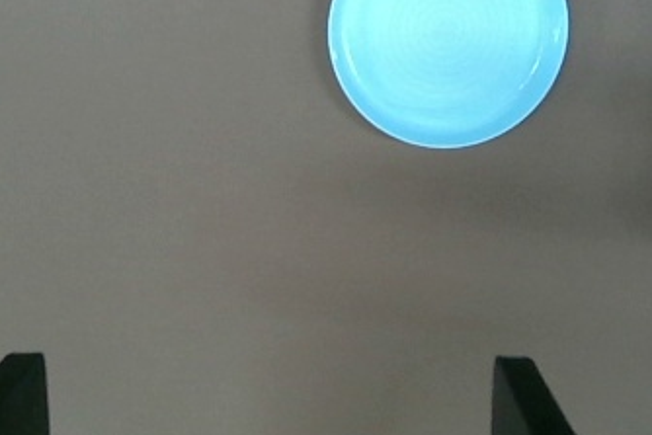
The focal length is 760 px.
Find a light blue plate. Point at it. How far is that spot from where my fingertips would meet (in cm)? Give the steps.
Where the fingertips would meet: at (269, 399), depth ≈ 16.4 cm
Light blue plate: at (451, 18), depth ≈ 59.8 cm
Ahead = object depth - fingertip depth = 59.8 - 16.4 = 43.4 cm
Right of the fingertips ≈ 11.7 cm
Down from the fingertips ≈ -13.7 cm
Straight-line distance = √(ahead² + right² + down²) = √(43.4² + 11.7² + (-13.7)²) = 47.0 cm
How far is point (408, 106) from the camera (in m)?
0.613
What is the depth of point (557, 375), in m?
0.663
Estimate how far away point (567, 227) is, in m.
0.637
